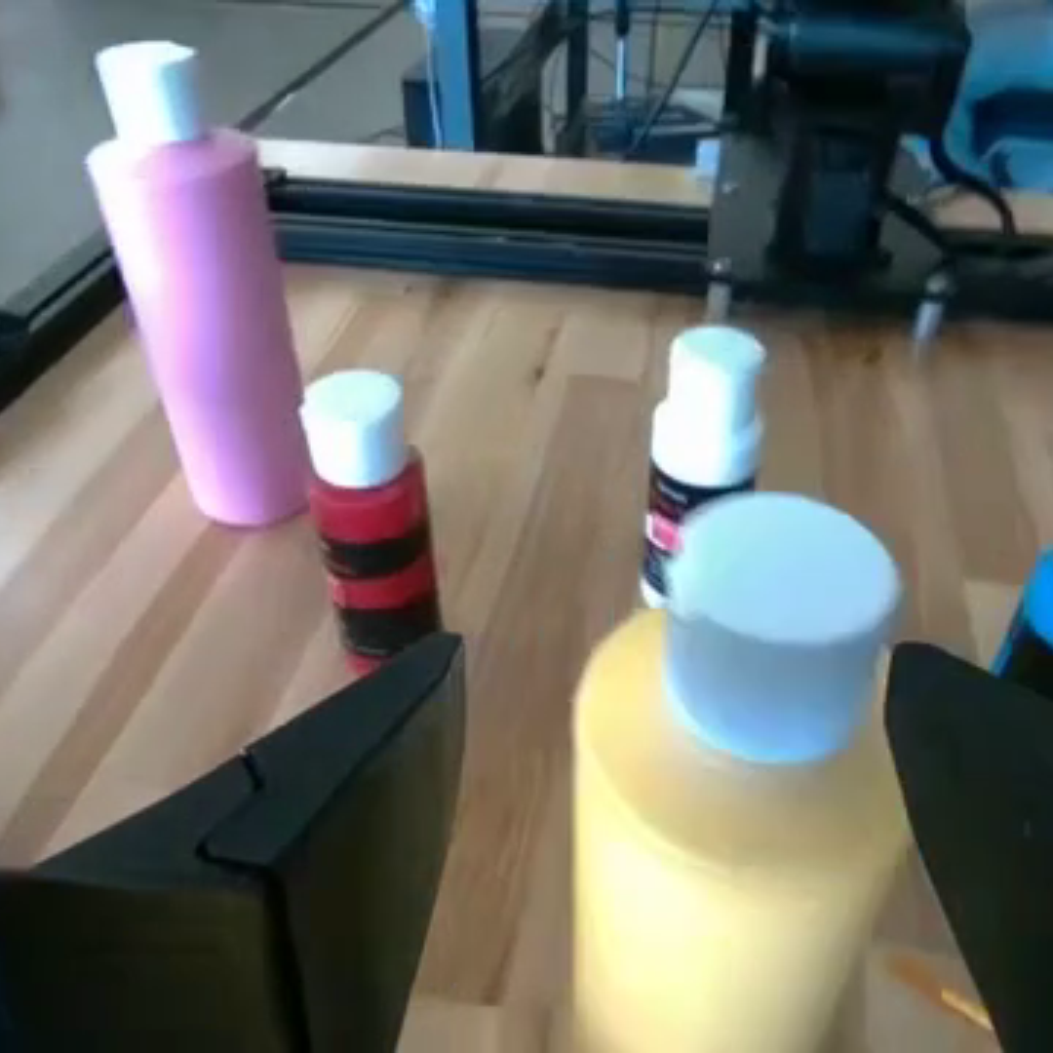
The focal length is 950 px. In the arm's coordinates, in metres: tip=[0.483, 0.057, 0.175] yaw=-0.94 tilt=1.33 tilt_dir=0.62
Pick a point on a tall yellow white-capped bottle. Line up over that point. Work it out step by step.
Tall yellow white-capped bottle: pixel (723, 747)
Where the gripper would land: (682, 726)
Error right in the image ≈ 0.005 m
Error up in the image ≈ 0.002 m
Image right, in the arm's axes = (cos(yaw), sin(yaw)) = (cos(-0.94), sin(-0.94)) = (0.590, -0.808)
Image up, in the arm's axes = (-sin(yaw), cos(yaw)) = (0.808, 0.590)
Move = error right · image right + error up · image up = 0.005 · (0.590, -0.808) + 0.002 · (0.808, 0.590) = (0.005, -0.003) m
New position = tip + move = (0.483, 0.057) + (0.005, -0.003) = (0.488, 0.054) m
Length of the move = √(0.005² + (-0.003)²) = 0.006 m
Lined up to begin with (within 0.02 m)? 0.006 < 0.02, so yes
